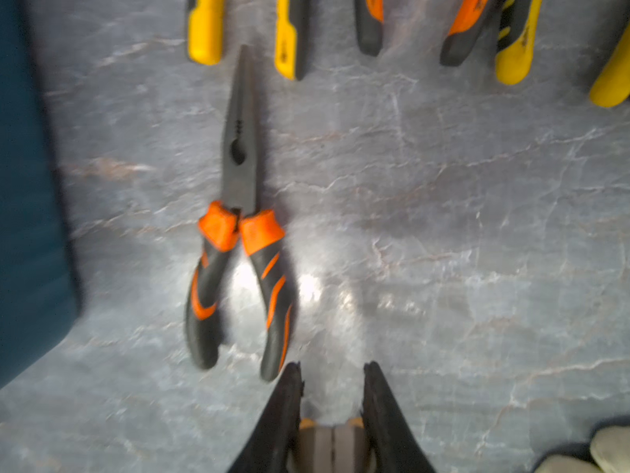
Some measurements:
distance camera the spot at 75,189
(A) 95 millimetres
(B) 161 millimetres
(B) 161 millimetres
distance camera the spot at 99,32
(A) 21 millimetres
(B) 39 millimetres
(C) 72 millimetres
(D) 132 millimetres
(D) 132 millimetres
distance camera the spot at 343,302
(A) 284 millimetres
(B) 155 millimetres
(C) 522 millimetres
(B) 155 millimetres
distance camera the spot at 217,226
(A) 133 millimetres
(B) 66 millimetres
(A) 133 millimetres
